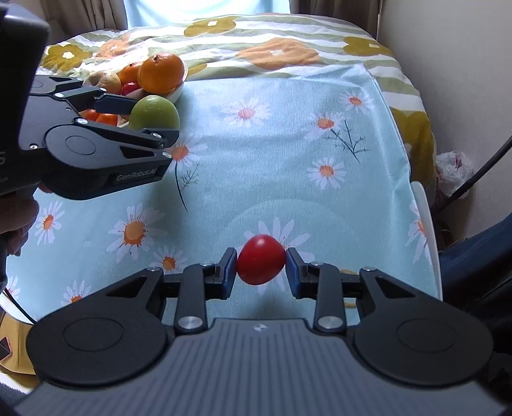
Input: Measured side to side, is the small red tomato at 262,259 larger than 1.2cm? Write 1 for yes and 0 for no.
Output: 1
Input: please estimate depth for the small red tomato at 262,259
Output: 13.3cm
